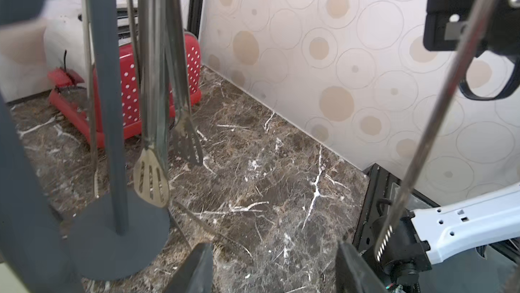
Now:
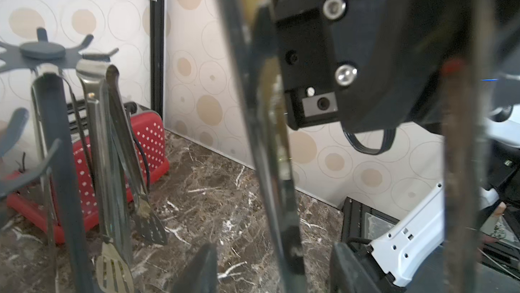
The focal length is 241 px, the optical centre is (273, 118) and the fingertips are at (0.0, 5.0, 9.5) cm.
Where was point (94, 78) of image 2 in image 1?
out of view
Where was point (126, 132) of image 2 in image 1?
[177, 28]
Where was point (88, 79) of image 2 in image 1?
out of view
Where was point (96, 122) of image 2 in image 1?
[148, 0]
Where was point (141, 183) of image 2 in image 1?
[185, 94]
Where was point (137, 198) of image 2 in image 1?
[179, 111]
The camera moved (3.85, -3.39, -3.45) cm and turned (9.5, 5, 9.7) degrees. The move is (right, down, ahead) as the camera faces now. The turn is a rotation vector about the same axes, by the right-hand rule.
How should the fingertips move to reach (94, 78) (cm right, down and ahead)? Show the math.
Match in image 1: out of view, so can't triangulate
Estimated depth ≈ 19.0 cm
Right of the camera ≈ -14.1 cm
Down from the camera ≈ -3.0 cm
Offset = (right, down, depth) − fingertips = (-14.1, -3.0, 19.0) − (0.0, 5.0, 9.5) = (-14.1, -8.0, 9.5) cm
Would closing now pinch that exact spot? no
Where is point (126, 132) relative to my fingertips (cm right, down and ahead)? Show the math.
Match in image 1: (177, 28)
Lens distortion: small, but non-square pixels can throw off triangulation
Estimated depth ≈ 22.6 cm
Right of the camera = (x − centre x) × depth ÷ focal length = (126 − 273) × 22.6 ÷ 241 = -13.8 cm
Down from the camera = (y − centre y) × depth ÷ focal length = (132 − 118) × 22.6 ÷ 241 = 1.3 cm
Offset = (right, down, depth) − fingertips = (-13.8, 1.3, 22.6) − (0.0, 5.0, 9.5) = (-13.8, -3.7, 13.1) cm
Would closing now pinch that exact spot? no
